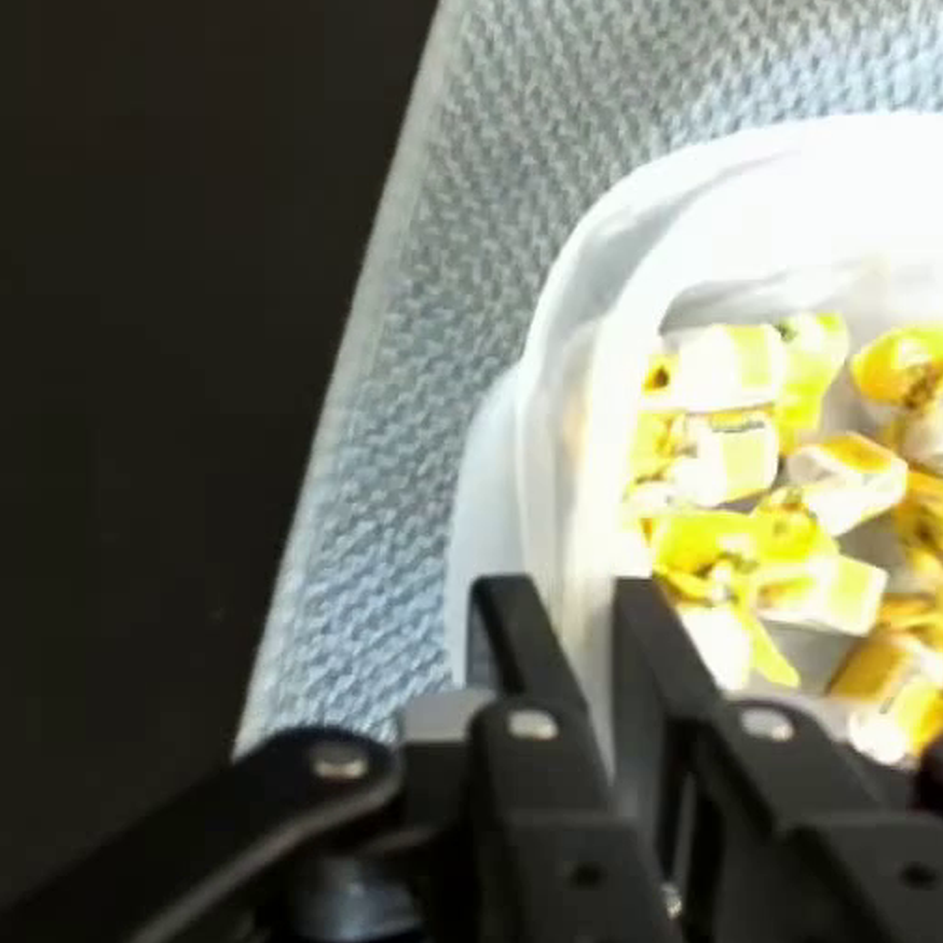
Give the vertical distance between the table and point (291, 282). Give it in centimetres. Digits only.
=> 0.0
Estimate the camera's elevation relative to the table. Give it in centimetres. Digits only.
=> 28.7
